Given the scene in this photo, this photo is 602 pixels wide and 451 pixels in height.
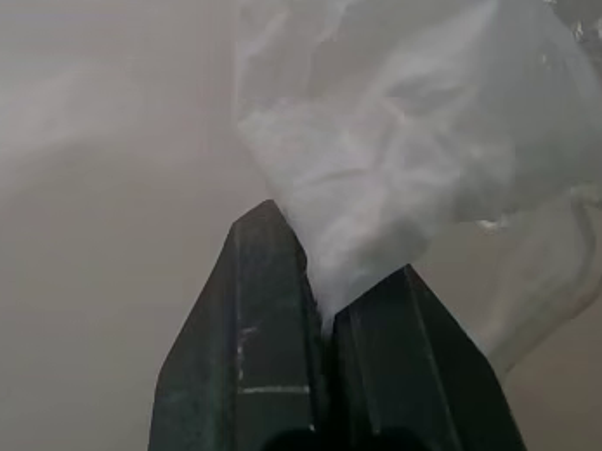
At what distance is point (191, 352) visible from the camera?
66mm

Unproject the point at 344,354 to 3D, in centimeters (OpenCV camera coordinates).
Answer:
(0.4, 1.2, 6.6)

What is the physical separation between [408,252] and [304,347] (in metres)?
0.015

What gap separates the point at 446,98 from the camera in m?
0.075

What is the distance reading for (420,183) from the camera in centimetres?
7.1

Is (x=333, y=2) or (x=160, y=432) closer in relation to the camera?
(x=160, y=432)

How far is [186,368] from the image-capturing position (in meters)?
0.065

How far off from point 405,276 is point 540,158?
0.020 m

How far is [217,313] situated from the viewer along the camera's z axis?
0.068m

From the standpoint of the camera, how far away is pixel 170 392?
0.064m

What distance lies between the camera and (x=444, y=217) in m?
0.071

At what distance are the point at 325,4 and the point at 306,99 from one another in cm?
1.4

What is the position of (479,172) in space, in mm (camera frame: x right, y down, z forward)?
(18, -6, 72)

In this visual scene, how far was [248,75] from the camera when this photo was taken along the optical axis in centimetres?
8.7
